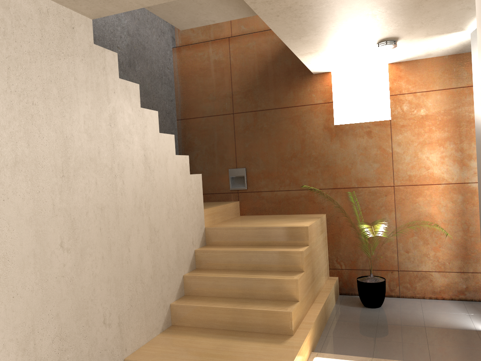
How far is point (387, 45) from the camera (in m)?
3.690
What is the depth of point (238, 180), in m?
5.103
